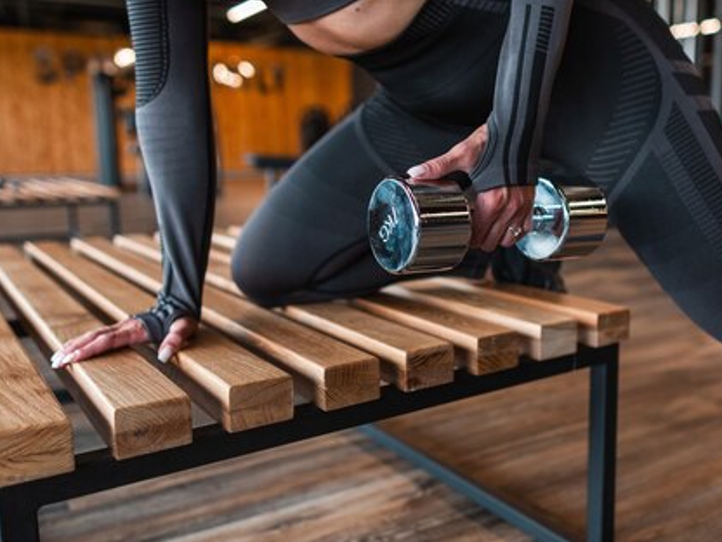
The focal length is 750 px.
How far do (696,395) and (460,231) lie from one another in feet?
4.75

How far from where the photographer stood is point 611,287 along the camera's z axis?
3.27m

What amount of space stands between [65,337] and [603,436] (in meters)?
0.77

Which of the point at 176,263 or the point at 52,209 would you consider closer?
the point at 176,263

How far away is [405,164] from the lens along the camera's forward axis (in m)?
1.21

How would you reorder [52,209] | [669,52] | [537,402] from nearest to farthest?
[669,52] → [537,402] → [52,209]

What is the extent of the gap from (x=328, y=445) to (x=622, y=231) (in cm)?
92

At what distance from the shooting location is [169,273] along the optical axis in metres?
1.08

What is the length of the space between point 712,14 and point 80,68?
35.0 ft

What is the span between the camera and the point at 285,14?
0.99 meters

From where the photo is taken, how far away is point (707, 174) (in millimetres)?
890

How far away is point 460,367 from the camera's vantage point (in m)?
0.98

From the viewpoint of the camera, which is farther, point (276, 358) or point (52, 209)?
point (52, 209)

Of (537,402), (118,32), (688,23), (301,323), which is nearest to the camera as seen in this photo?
(301,323)

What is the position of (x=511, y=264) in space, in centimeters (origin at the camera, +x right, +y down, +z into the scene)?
(27, -1, 135)

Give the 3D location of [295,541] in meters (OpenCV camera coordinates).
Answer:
(-0.11, 0.46, 1.29)

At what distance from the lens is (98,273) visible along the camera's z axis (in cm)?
155

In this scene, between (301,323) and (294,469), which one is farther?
(294,469)

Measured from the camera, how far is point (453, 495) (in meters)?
1.41

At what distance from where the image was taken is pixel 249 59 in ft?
47.2

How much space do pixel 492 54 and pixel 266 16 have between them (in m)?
14.5

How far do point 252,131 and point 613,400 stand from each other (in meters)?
14.4

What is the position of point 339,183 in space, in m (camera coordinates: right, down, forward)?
(-0.03, -0.14, 1.24)
